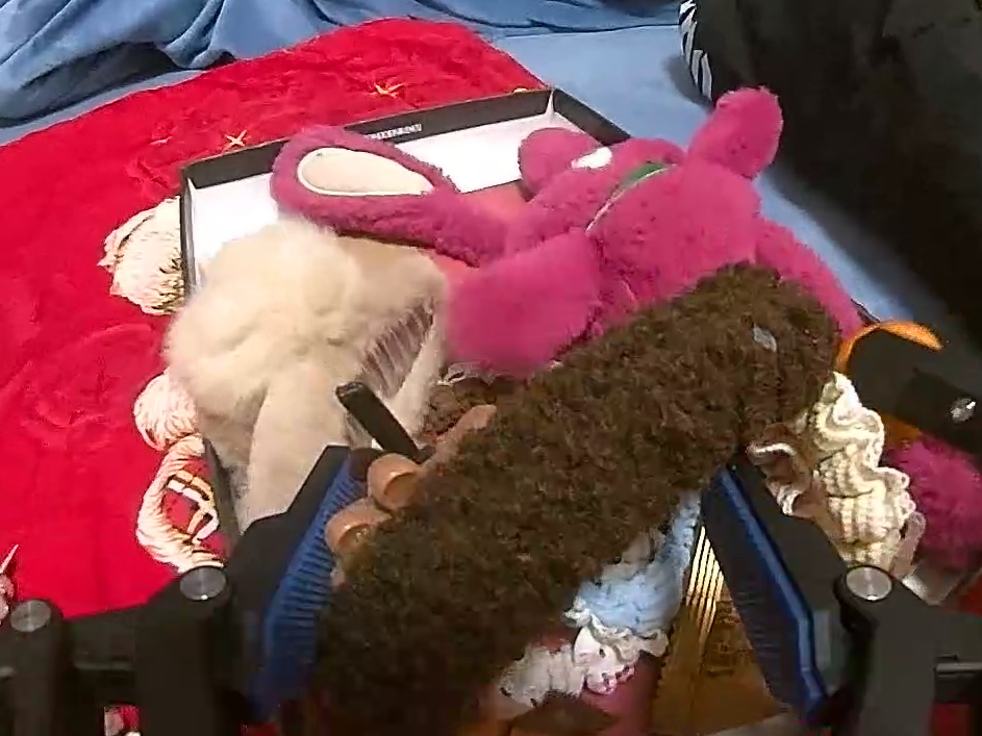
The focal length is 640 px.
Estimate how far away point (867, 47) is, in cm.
28.1
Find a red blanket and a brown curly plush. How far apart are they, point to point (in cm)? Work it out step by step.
Red blanket: at (0, 446), depth ≈ 18.0 cm
Brown curly plush: at (590, 455), depth ≈ 8.9 cm
Offset across the image ≈ 22.0 cm
Depth offset = 18.0 - 8.9 = 9.1 cm
Distance = √(offset across the image² + depth offset²) = √(22.0² + 9.1²) = 23.8 cm
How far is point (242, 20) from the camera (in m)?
0.54
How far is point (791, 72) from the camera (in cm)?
35.2
